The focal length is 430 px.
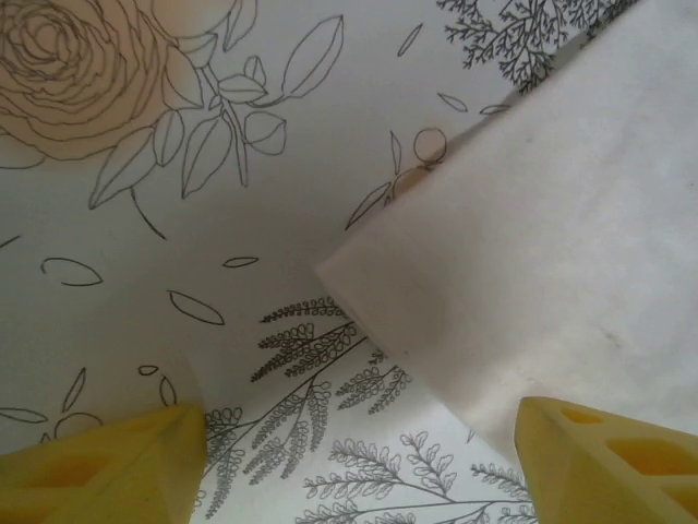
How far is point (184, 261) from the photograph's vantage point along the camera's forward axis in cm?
8.8

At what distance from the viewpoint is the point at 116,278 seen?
8.5 cm

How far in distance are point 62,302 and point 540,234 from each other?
111 millimetres

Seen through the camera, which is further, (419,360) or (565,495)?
(419,360)

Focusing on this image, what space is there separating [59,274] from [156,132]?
3.4 centimetres

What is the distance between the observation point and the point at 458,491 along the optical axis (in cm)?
11.4

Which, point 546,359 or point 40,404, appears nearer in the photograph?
point 40,404

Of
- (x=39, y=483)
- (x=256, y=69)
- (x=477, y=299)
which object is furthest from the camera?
(x=477, y=299)

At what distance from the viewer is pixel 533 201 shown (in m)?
0.11

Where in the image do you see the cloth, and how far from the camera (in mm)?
(534, 240), 110 mm

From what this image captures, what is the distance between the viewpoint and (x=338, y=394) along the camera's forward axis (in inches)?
3.98

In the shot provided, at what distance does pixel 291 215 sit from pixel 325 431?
5.2 cm

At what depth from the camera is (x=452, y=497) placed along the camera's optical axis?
114mm

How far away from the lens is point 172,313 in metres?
0.09

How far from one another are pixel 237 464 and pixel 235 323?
33 mm

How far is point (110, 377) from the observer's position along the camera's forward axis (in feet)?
0.29

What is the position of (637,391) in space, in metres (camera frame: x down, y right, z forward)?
(0.039, 0.086, 0.126)

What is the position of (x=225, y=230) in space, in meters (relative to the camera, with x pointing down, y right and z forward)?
(-0.007, -0.027, 0.090)
